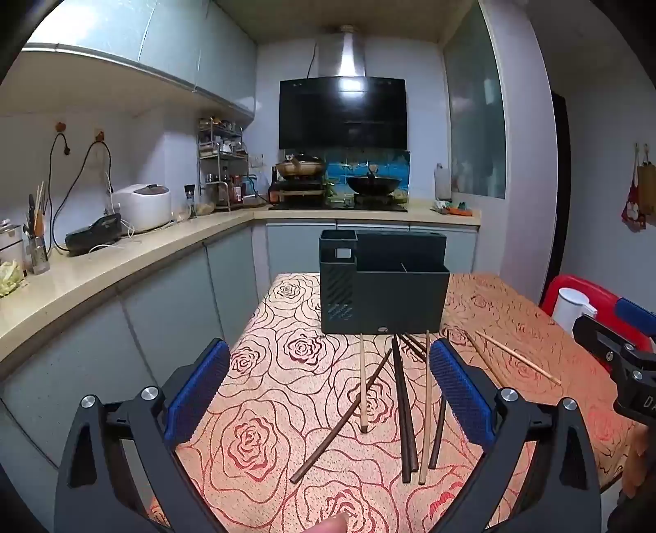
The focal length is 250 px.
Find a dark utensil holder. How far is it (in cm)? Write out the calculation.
Pixel: (383, 282)
Edges: (384, 231), (384, 333)
Span in pixels = 333 - 231 = 102 px
Real span: about 16.8 cm
Distance = focal length * real span / span in pixels = 250 * 16.8 / 102 = 41.2 cm
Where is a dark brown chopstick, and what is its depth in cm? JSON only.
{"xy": [329, 439], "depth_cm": 22.0}
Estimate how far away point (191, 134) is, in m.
1.149
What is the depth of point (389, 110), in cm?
135.3
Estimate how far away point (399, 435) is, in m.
0.223
